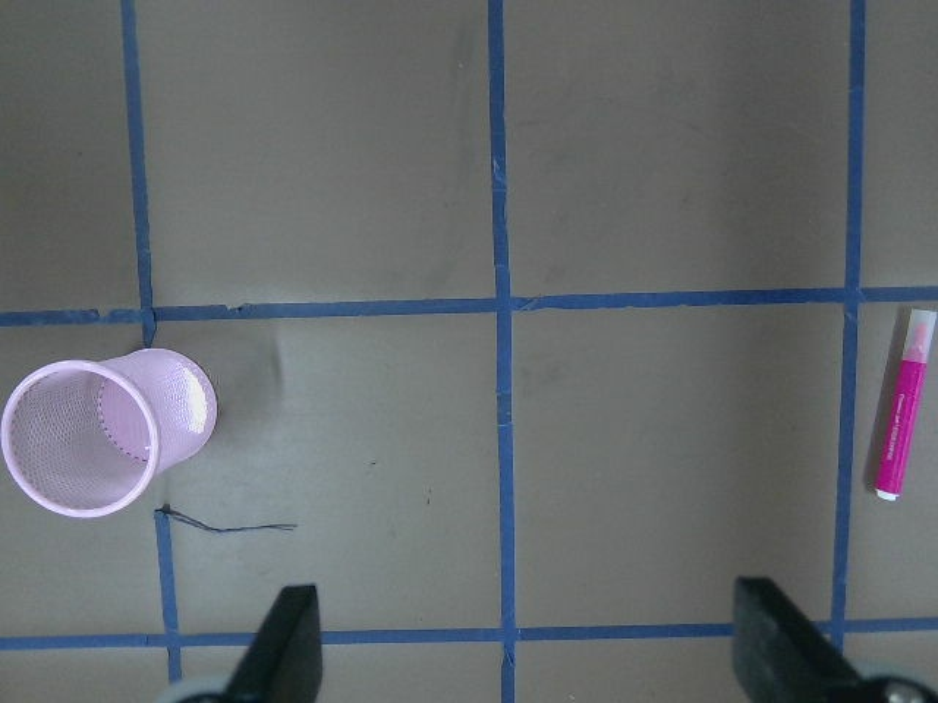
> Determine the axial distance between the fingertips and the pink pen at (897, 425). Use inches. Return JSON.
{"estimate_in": 12.2}
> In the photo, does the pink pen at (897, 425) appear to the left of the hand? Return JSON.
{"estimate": false}
